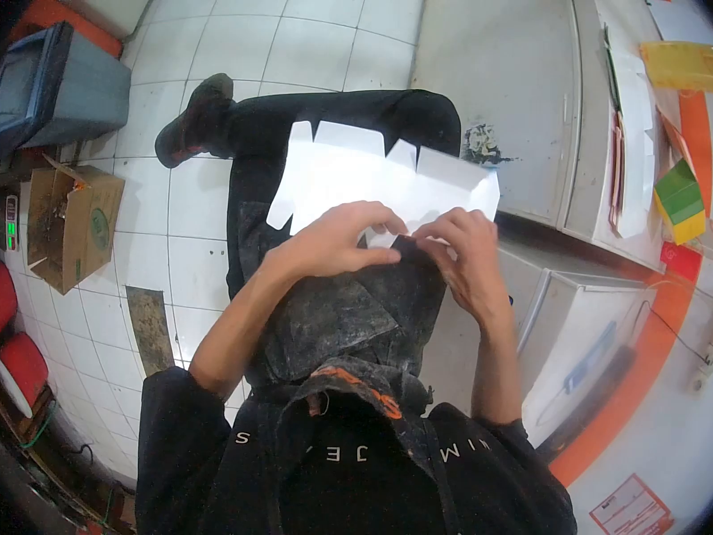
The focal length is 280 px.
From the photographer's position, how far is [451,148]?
1.172ft

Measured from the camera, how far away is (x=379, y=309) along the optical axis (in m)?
0.354

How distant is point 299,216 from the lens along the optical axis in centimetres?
38.7

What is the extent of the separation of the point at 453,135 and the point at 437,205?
0.112 metres

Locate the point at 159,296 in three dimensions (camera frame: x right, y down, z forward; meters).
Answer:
(-0.857, 0.131, 0.963)

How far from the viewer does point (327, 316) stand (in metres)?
0.331

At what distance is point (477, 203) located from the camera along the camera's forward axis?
36.5 cm

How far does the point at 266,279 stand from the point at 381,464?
0.236m

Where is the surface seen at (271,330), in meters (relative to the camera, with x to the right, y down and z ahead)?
(-0.117, 0.087, 0.358)

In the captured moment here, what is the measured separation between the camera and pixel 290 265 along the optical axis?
0.296 metres

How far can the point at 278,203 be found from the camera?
385 millimetres

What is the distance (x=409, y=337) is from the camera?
0.386 meters

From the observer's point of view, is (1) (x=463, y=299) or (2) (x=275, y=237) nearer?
(1) (x=463, y=299)

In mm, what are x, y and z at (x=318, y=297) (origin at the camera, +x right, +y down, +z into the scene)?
(-47, 37, 335)

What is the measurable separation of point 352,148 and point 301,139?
0.252 feet

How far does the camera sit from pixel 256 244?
0.372 m

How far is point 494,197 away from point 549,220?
9.7 centimetres

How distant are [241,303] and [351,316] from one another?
0.447 ft

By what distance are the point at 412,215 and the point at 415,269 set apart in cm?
7.6
